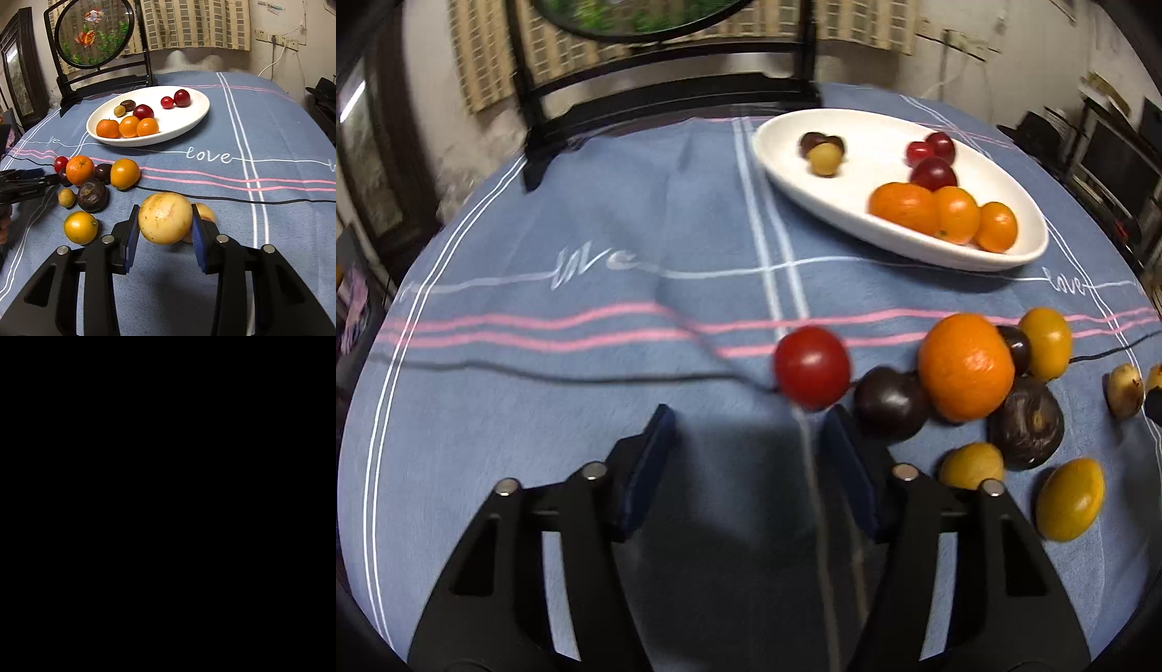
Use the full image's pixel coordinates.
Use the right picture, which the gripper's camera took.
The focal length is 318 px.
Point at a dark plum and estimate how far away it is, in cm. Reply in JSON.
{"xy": [890, 410], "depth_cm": 10.4}
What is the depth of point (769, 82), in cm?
29.8
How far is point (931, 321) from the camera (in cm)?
14.8
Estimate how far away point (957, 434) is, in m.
0.114
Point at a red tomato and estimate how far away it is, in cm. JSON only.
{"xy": [811, 364], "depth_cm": 11.1}
